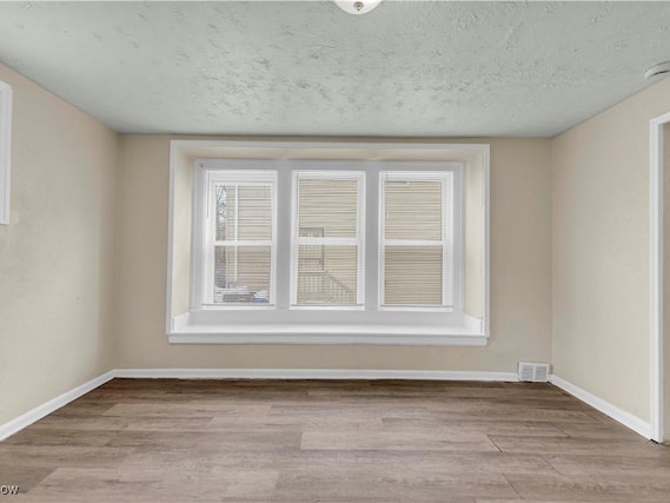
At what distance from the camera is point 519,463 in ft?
7.28

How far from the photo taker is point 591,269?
10.4 ft

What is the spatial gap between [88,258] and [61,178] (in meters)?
0.70

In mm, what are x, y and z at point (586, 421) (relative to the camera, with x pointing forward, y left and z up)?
(2832, -1776, -1197)

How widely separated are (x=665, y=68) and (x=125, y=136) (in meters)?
4.11

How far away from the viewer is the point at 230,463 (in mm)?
2166

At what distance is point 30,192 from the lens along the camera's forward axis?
261 centimetres

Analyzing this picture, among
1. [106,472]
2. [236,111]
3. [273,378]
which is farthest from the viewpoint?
[273,378]

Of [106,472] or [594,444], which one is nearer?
[106,472]

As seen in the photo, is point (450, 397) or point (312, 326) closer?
point (450, 397)

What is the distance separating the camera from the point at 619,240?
2.87m

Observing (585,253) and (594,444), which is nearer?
(594,444)

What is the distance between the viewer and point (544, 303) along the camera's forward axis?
373 centimetres

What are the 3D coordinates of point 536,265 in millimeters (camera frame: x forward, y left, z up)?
(3734, -1874, -132)

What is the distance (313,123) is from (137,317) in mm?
2392

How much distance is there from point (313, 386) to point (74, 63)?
2880 millimetres

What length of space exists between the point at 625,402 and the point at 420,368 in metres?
1.53

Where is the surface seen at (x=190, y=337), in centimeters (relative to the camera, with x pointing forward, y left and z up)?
(365, 134, -79)

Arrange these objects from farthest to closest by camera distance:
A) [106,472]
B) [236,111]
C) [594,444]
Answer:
[236,111] → [594,444] → [106,472]

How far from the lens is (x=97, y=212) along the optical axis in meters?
3.37

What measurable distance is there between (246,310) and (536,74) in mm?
3176

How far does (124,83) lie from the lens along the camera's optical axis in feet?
8.45

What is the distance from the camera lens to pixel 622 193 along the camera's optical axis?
9.35 ft
